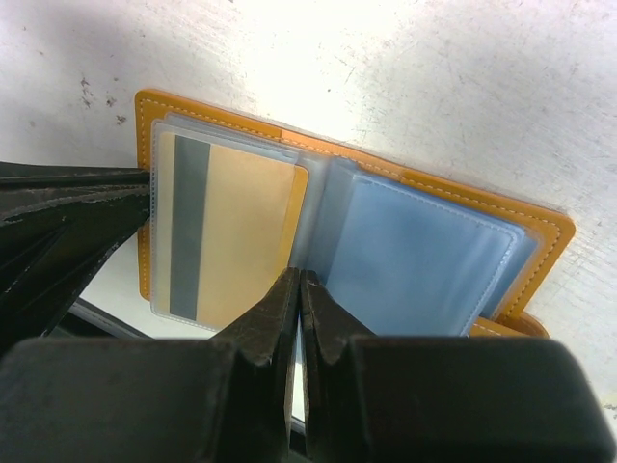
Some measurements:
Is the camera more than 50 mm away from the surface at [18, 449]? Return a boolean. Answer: False
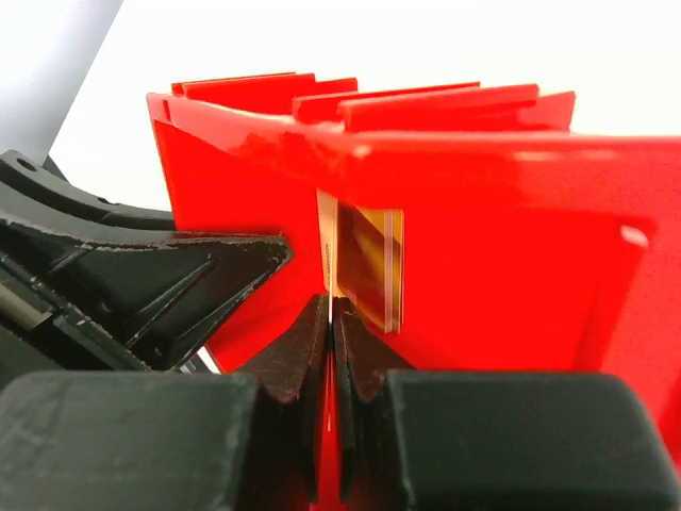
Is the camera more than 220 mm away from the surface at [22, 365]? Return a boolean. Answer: False
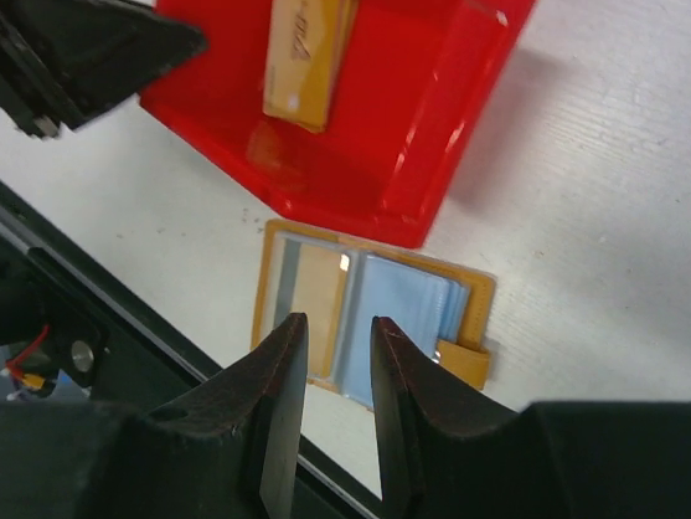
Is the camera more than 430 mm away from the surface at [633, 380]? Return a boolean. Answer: False
